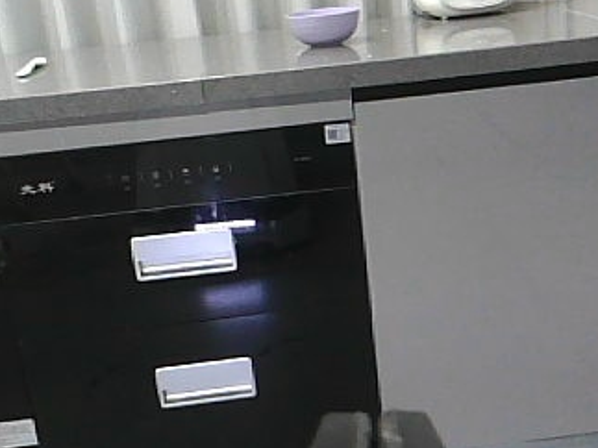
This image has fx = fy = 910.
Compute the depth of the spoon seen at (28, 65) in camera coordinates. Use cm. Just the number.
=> 175
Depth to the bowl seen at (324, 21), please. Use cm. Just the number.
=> 160
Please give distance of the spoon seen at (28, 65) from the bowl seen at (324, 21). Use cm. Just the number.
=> 56
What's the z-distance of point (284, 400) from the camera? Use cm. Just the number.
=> 163
